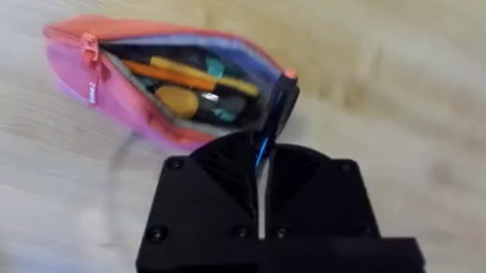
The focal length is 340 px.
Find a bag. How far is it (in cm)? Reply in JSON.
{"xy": [180, 79], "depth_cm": 32.3}
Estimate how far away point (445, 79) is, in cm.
44.7
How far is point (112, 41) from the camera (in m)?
0.255
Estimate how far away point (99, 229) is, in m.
0.332
